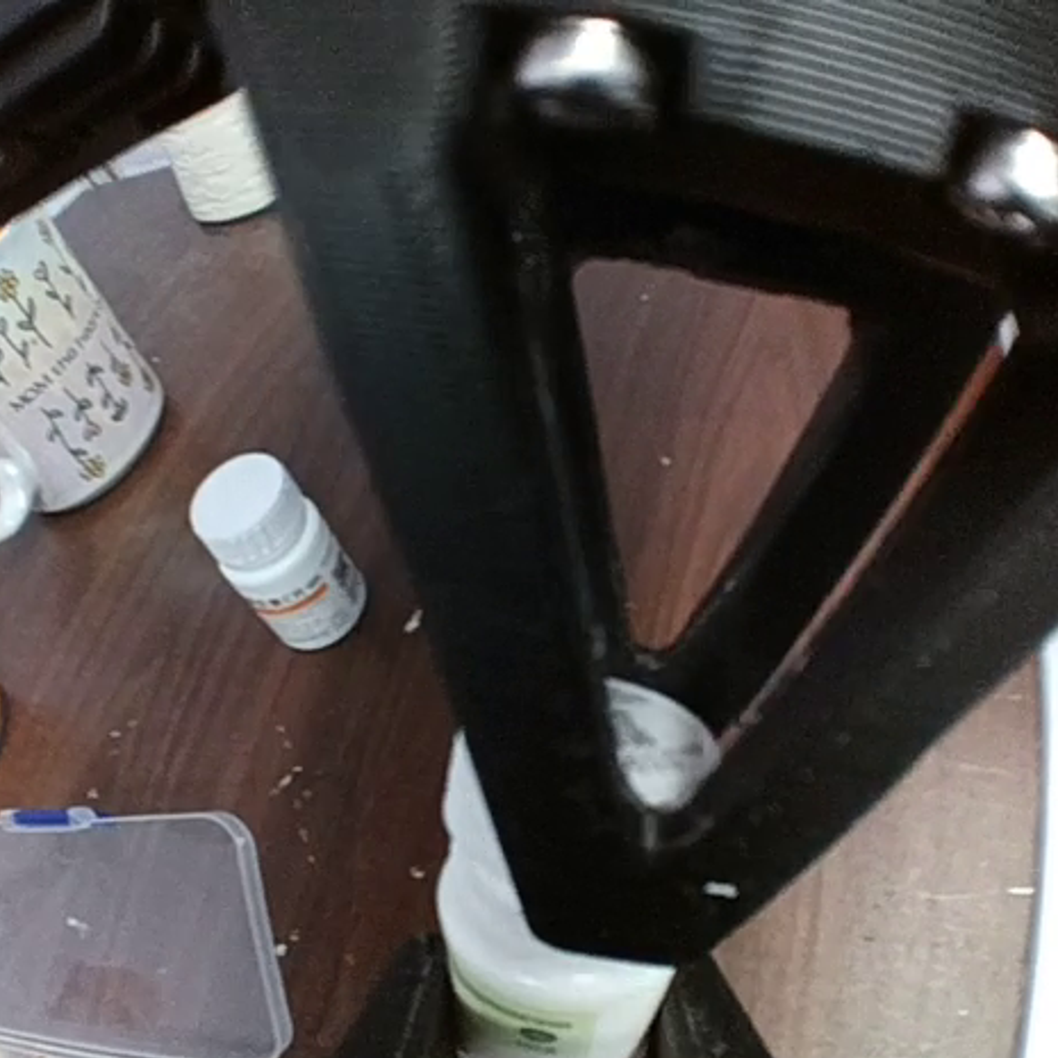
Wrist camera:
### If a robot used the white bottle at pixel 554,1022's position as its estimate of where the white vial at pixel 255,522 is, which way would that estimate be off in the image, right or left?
right

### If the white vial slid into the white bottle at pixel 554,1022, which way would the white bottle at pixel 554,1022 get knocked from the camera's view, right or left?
right

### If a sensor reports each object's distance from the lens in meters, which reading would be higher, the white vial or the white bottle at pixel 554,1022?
the white vial

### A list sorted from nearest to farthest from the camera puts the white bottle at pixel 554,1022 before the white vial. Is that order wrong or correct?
correct

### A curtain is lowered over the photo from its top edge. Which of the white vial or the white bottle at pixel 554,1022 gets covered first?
the white vial

